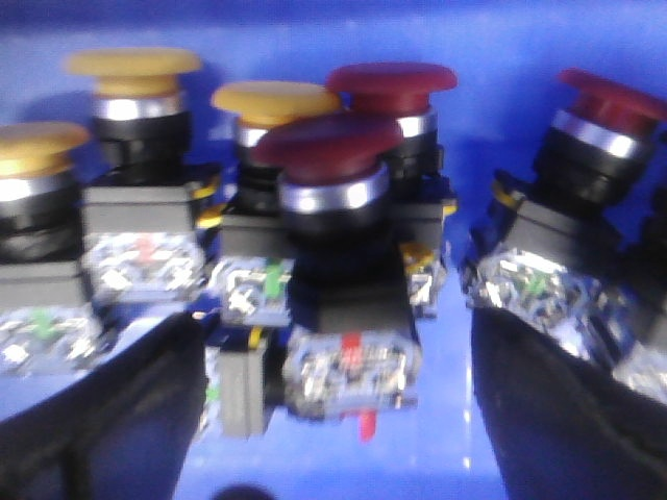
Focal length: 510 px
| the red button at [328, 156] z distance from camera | 118 mm |
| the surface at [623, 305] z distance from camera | 141 mm |
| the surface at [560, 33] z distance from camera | 162 mm |
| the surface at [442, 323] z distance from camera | 198 mm |
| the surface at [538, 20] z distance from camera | 162 mm |
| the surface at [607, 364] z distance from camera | 143 mm |
